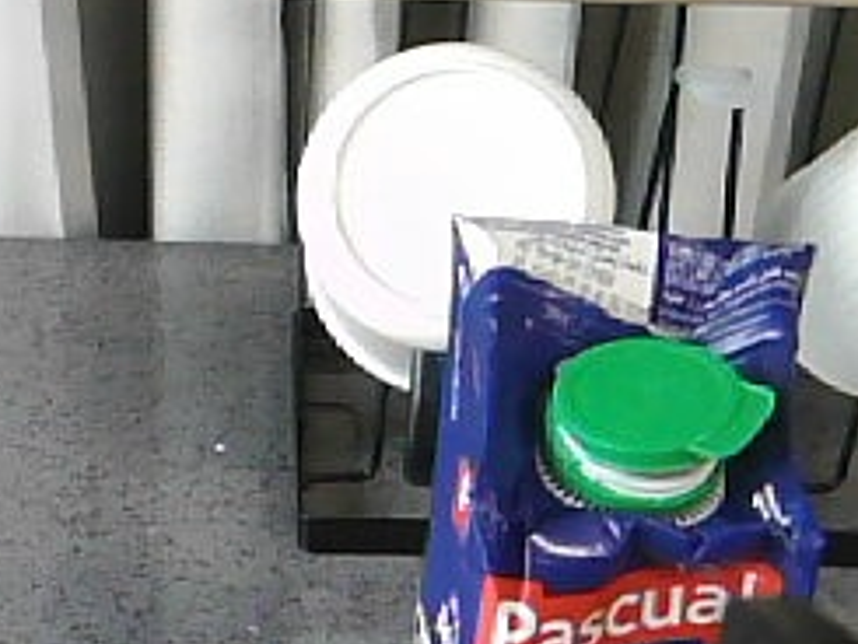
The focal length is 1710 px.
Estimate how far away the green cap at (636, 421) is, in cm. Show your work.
Real size ≈ 3.0 cm
Edges: (552, 405), (744, 443)
Size in pixels = √((744 − 552)² + (443 − 405)²) = 196 px
Depth = focal length × real size / size in pixels = 1710 × 3.0 / 196 = 26.2 cm
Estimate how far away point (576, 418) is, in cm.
27.7
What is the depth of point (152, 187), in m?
0.72
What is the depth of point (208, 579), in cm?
53.4
